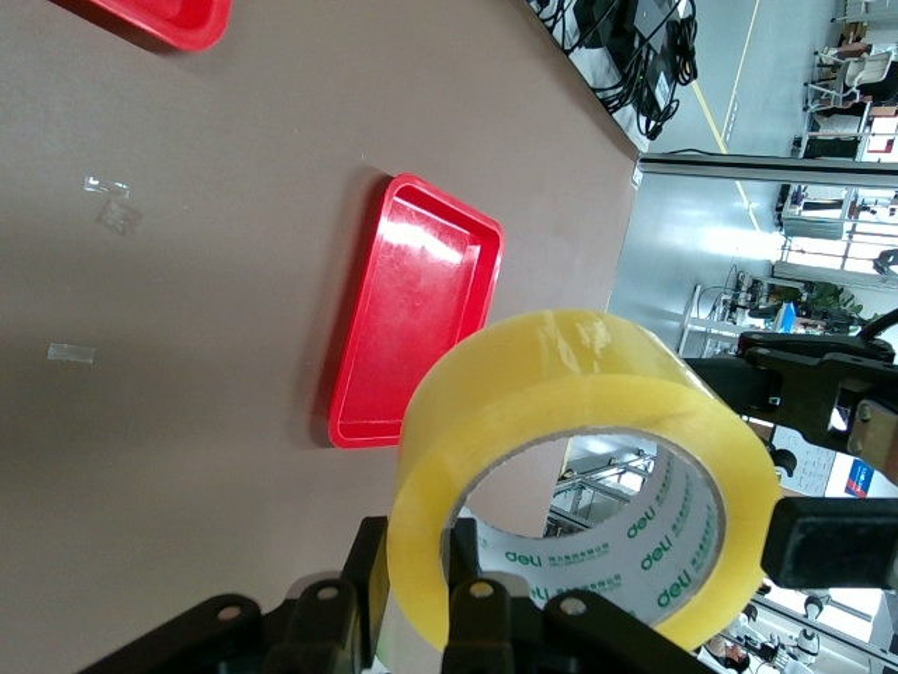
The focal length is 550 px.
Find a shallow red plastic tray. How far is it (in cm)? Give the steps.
Location: (425, 295)
Endpoints: (386, 446), (450, 197)
Apparent span = √((450 − 386)² + (446 − 197)²) = 257 px
Real span ≈ 34.8 cm
Depth = focal length × real span / apparent span = 550 × 34.8 / 257 = 74.5 cm
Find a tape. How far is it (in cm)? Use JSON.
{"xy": [531, 379], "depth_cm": 13.3}
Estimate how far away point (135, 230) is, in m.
0.448
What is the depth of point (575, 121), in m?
1.008
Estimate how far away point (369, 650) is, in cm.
13.1
